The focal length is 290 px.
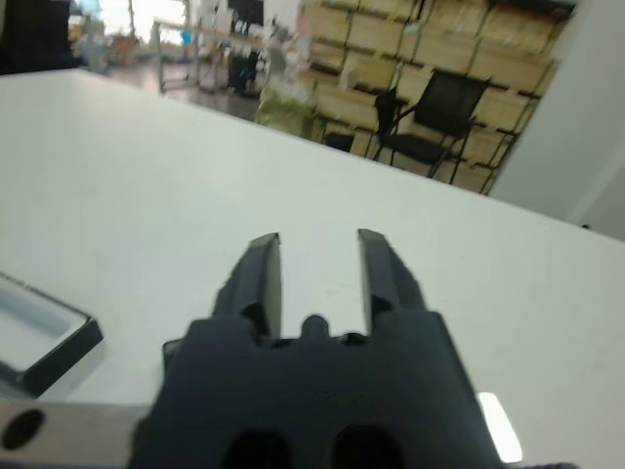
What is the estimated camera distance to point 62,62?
1559 millimetres

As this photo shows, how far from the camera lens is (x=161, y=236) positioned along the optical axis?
0.29 m

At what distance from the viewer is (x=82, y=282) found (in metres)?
0.23

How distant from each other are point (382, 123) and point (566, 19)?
4.752 feet

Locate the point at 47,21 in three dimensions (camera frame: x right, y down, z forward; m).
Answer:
(-1.405, -1.171, 1.380)

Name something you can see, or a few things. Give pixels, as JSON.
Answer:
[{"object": "box", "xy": [44, 343]}]

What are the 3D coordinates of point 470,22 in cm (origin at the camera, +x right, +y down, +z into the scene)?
(110.8, -171.0, 214.2)

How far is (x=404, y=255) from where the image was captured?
352mm

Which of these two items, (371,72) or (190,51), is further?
(190,51)

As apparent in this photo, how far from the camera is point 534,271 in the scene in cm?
38.6

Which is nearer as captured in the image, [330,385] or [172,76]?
[330,385]

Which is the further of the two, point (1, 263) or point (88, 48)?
point (88, 48)

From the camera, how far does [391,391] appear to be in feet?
0.16

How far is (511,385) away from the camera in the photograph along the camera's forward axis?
0.771 feet

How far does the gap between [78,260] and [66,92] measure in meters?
0.57

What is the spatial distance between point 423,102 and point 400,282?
2600 millimetres

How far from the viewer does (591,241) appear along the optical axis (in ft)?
1.66

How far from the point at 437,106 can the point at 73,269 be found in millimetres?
2538
